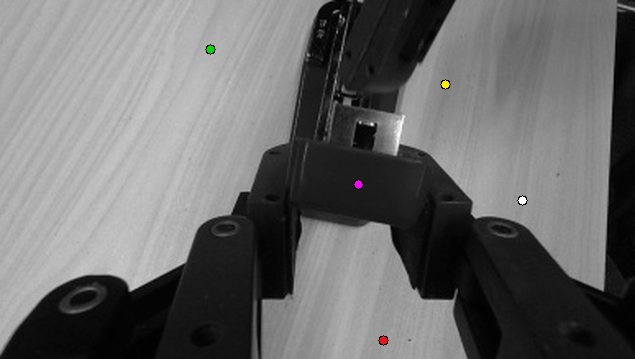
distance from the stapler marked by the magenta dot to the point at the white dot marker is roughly 150 millimeters
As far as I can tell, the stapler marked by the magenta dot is 80 millimeters from the camera.
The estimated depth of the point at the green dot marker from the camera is 219 millimeters.
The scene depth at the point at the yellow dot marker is 213 millimeters.
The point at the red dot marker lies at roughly 166 millimeters from the camera.
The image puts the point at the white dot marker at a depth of 189 millimeters.
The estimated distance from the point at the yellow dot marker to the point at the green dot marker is 145 millimeters.
